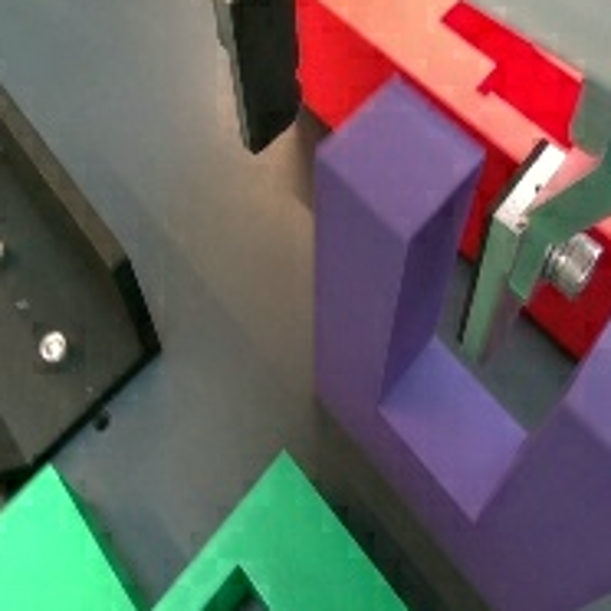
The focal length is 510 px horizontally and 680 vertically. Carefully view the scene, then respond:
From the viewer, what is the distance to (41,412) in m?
0.197

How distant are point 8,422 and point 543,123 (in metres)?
0.251

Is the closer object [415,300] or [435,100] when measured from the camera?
[415,300]

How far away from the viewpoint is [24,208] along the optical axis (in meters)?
0.240

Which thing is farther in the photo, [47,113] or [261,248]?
[47,113]

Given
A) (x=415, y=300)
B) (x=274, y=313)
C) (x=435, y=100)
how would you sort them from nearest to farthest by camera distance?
(x=415, y=300) → (x=435, y=100) → (x=274, y=313)

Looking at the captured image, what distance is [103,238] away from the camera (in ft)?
0.580

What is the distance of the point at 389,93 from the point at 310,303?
103 mm

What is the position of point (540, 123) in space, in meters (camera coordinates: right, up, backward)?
(0.115, 0.067, -0.244)

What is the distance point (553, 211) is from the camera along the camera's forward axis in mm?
103

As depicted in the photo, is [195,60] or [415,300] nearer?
[415,300]

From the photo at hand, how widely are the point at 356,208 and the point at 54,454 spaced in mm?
143

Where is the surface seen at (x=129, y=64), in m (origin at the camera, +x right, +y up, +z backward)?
(-0.097, 0.100, -0.291)

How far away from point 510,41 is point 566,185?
0.531 feet

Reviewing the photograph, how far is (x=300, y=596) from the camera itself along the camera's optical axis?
14.7 centimetres

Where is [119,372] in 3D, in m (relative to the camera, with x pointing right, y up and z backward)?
(-0.072, -0.020, -0.203)

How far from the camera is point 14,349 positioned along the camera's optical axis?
0.685 feet

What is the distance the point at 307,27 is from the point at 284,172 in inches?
2.02

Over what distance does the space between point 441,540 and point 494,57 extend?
0.174 meters

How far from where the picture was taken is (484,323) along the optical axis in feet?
0.426

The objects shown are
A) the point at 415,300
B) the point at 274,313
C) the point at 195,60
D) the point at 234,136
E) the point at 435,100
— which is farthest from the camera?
the point at 195,60

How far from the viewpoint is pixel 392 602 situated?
5.70 inches

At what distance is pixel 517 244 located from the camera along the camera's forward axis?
0.362 ft
